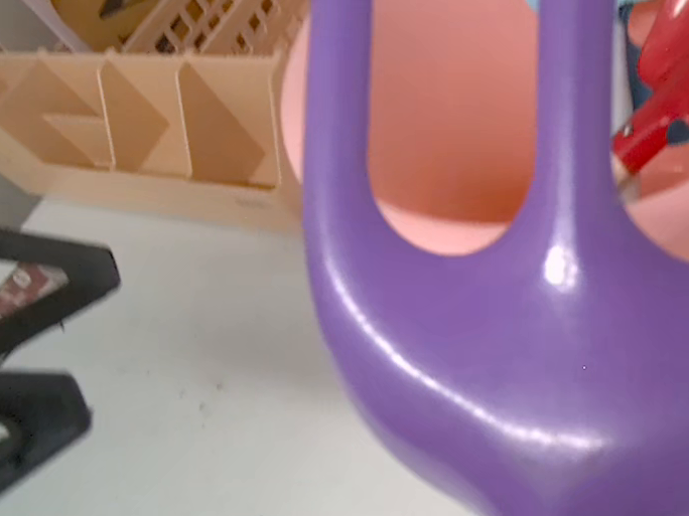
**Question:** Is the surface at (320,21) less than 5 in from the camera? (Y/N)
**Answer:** Y.

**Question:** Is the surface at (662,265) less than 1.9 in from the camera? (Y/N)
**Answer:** N.

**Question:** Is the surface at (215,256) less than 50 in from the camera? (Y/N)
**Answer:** Y.

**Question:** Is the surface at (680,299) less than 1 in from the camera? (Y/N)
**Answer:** N.

